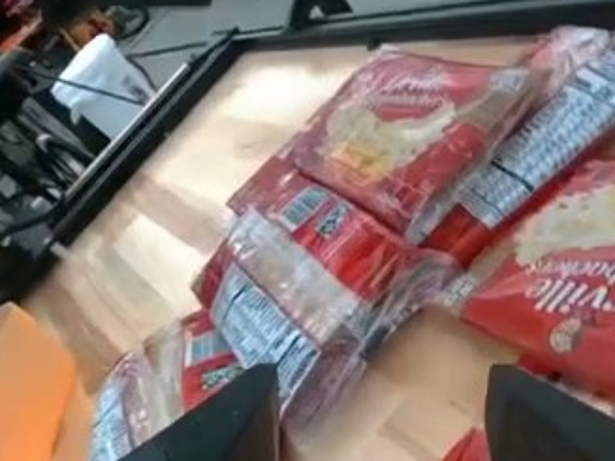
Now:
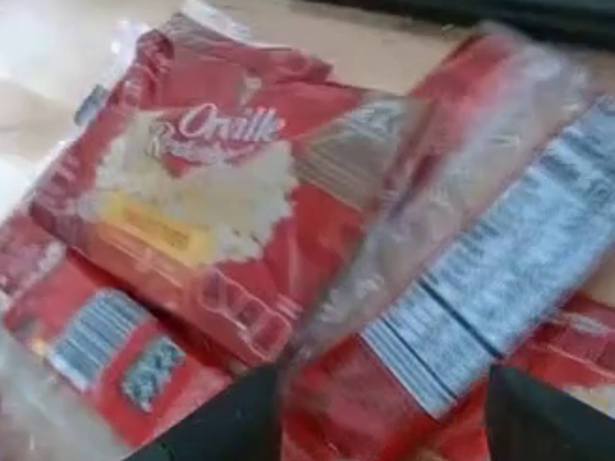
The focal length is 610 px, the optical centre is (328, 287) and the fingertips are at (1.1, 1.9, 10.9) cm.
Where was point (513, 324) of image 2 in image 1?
[541, 169]
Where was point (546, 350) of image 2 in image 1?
[566, 180]
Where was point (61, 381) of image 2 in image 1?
[281, 227]
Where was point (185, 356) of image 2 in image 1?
[353, 208]
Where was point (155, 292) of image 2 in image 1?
[344, 188]
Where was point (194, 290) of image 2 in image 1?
[370, 187]
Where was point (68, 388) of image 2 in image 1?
[284, 231]
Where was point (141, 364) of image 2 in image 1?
[328, 215]
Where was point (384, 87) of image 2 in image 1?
[505, 64]
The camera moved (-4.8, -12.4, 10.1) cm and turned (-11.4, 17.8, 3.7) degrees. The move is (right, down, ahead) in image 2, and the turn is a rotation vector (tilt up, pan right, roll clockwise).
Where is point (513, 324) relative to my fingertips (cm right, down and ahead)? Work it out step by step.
Same point in image 1: (541, 169)
Lens distortion: small
With the camera's turn undone = (541, 169) rotated by (11.4, -17.8, -3.7) degrees = (338, 38)
Parallax in y = 38 - 324 = -286 px
Pixels from centre = 38 - 287 = -249 px
Depth = (focal length * move down - pixels from centre * move ahead) / parallax = (610 * (-12.4) - (-249) * 10.1) / (-286) = (-7564 - (-2514.9)) / (-286) = -5049.1 / (-286) = 17.7 cm
Right of the camera = (x - centre x) * depth / focal length = (513 - 328) * 17.7 / 610 = 5.4 cm
Down from the camera = (y - centre y) * depth / focal length = (324 - 287) * 17.7 / 610 = 1.1 cm
Offset = (right, down, depth) - fingertips = (5.4, 1.1, 17.7) - (1.1, 1.9, 10.9) = (4.3, -0.8, 6.8) cm
Is that point where the fingertips would close? no
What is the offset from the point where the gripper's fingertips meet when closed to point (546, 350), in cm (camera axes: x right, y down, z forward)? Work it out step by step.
Same point in image 1: (566, 180)
Lens distortion: small
With the camera's turn undone = (566, 180) rotated by (11.4, -17.8, -3.7) degrees = (361, 51)
Parallax in y = 51 - 350 = -299 px
Pixels from centre = 51 - 287 = -236 px
Depth = (focal length * move down - pixels from centre * move ahead) / parallax = (610 * (-12.4) - (-236) * 10.1) / (-299) = (-7564 - (-2383.6)) / (-299) = -5180.4 / (-299) = 17.3 cm
Right of the camera = (x - centre x) * depth / focal length = (546 - 328) * 17.3 / 610 = 6.2 cm
Down from the camera = (y - centre y) * depth / focal length = (350 - 287) * 17.3 / 610 = 1.8 cm
Offset = (right, down, depth) - fingertips = (6.2, 1.8, 17.3) - (1.1, 1.9, 10.9) = (5.1, -0.1, 6.4) cm
Is that point where the fingertips would close? no
